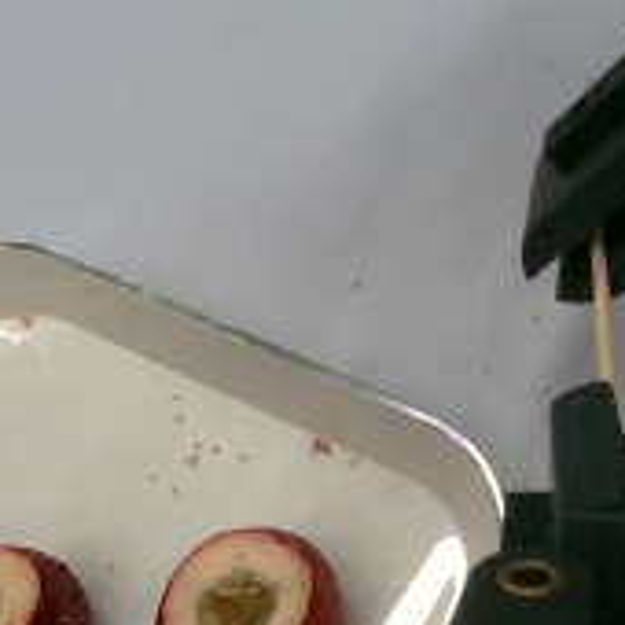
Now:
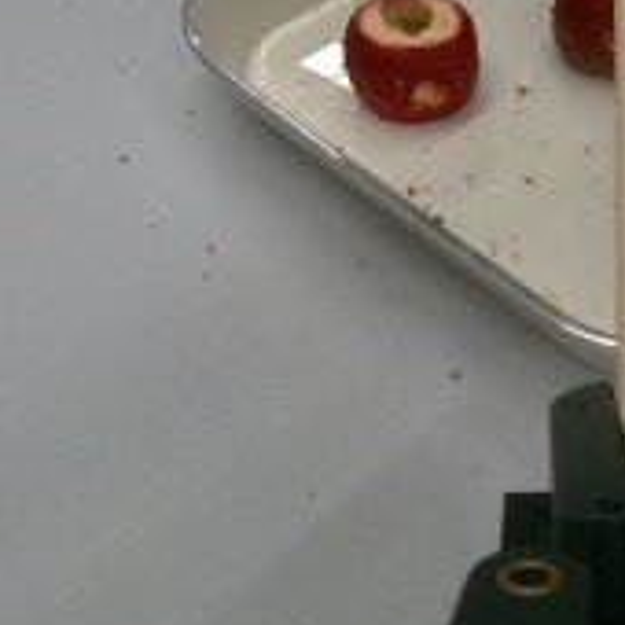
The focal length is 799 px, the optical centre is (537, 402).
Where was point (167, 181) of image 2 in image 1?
out of view
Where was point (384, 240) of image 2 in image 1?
out of view
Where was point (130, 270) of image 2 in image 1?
out of view
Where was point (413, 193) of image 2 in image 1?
out of view
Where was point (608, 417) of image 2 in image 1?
on the gripper
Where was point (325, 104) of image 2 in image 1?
out of view
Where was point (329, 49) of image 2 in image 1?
out of view
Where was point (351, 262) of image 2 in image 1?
out of view
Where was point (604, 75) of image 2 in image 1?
out of view
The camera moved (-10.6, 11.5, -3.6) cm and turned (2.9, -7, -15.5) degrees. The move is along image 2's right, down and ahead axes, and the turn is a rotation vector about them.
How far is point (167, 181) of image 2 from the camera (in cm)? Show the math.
Same point in image 1: out of view, so can't triangulate
Depth by eye ≈ 16.9 cm
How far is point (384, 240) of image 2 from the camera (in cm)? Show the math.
Same point in image 1: out of view, so can't triangulate
Depth by eye ≈ 16.3 cm
